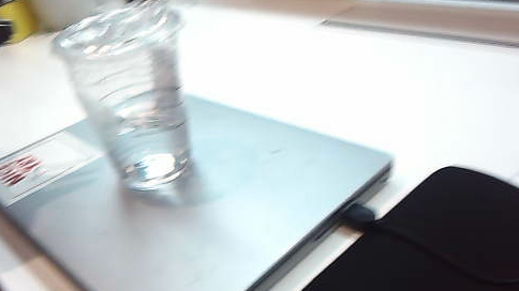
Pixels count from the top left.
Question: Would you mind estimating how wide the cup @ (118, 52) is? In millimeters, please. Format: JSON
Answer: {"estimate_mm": 75}

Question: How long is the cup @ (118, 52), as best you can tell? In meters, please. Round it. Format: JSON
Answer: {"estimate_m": 0.14}

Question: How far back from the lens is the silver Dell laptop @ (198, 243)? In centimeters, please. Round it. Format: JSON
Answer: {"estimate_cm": 32}

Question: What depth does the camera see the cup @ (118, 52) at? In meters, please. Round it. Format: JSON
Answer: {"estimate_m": 0.33}

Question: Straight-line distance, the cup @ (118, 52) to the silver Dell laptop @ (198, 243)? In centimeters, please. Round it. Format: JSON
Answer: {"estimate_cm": 14}

